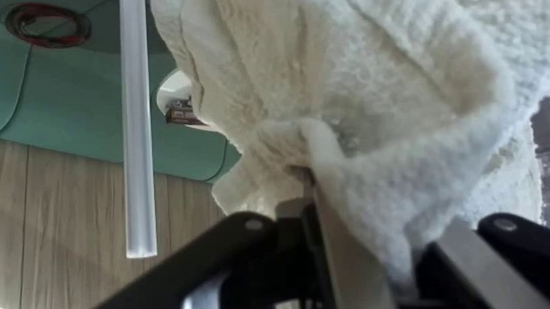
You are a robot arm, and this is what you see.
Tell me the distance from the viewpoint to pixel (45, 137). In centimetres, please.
roughly 214.5 centimetres
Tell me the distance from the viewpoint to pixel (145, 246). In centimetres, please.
roughly 41.7 centimetres
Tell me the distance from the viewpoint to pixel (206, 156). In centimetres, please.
roughly 321.2 centimetres
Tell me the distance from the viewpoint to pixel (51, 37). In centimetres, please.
roughly 197.3 centimetres
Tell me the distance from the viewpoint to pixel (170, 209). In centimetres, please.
roughly 304.6 centimetres
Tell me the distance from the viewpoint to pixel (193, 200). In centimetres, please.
roughly 328.4 centimetres
